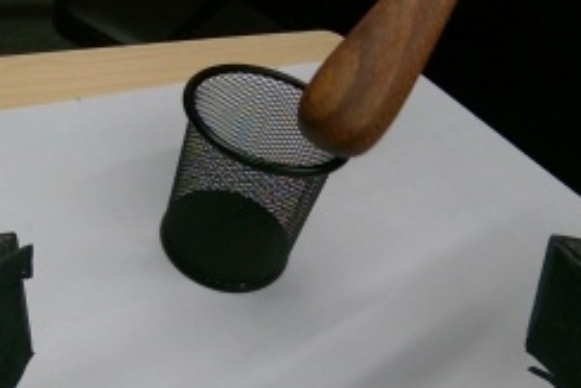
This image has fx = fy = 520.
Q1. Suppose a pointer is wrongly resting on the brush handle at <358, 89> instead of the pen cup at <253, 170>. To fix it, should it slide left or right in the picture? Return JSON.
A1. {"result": "left"}

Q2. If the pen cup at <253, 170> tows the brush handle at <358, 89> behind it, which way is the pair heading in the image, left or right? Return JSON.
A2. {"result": "left"}

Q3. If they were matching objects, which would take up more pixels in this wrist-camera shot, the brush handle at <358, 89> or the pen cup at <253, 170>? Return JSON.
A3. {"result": "the brush handle"}

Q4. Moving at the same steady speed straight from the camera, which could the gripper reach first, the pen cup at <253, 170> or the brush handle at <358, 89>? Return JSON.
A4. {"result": "the brush handle"}

